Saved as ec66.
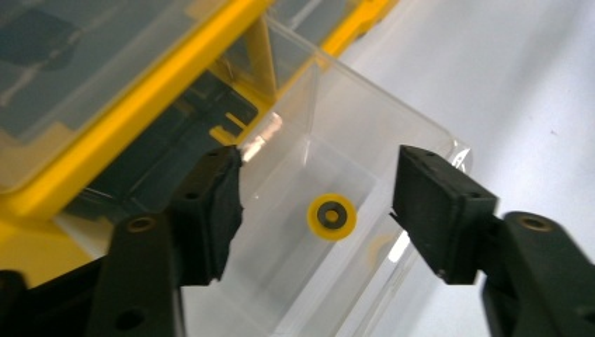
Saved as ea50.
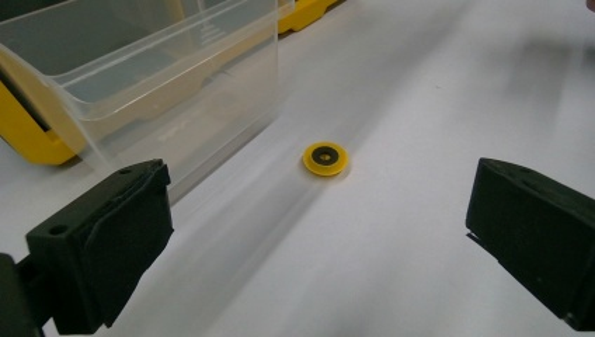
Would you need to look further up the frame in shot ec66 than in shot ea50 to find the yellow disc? no
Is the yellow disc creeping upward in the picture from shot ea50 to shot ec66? no
